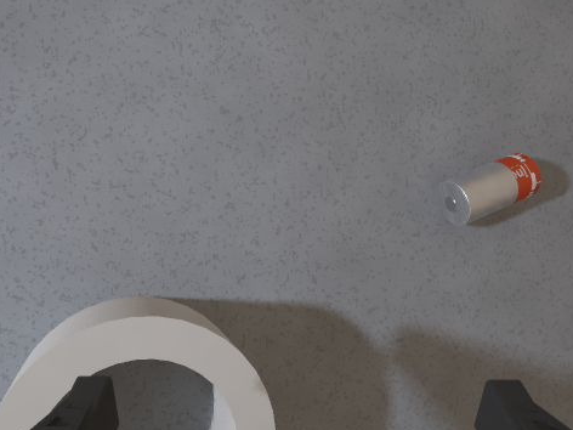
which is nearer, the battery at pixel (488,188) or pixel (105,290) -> pixel (105,290)
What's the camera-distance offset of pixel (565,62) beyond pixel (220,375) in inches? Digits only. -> 4.8
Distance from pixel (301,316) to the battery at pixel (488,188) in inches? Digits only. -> 4.7
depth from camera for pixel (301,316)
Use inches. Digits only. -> 10.2
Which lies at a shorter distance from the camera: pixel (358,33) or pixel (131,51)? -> pixel (131,51)
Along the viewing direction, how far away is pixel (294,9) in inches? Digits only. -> 10.1
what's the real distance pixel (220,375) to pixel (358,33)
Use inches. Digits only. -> 7.4
